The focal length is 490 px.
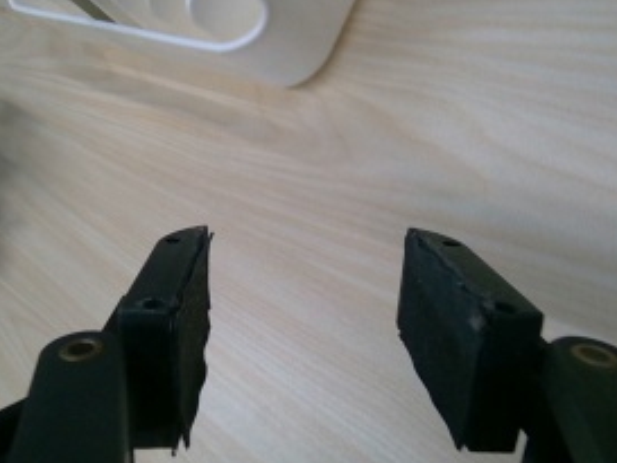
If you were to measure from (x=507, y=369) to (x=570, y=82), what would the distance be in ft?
0.450

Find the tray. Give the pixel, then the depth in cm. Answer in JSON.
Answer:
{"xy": [310, 25], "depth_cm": 19.4}

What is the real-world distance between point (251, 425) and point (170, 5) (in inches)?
7.11

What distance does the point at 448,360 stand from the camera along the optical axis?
0.083 meters

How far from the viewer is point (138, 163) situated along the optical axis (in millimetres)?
268

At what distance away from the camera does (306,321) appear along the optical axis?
20.0cm

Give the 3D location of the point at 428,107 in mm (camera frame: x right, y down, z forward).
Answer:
(46, -48, 196)

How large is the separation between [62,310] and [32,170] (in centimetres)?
11.0

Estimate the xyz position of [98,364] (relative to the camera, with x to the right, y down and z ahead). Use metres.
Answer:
(-0.028, 0.018, 0.062)

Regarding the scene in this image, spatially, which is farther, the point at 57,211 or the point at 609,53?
the point at 57,211

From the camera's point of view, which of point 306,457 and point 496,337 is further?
point 306,457

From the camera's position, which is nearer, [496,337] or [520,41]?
[496,337]

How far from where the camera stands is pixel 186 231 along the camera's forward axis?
9.8cm

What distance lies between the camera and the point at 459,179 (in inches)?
7.27

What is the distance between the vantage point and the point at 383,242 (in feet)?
0.632

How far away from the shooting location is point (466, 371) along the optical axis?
76 mm

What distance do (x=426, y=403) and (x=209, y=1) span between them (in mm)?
168

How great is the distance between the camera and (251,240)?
0.725ft
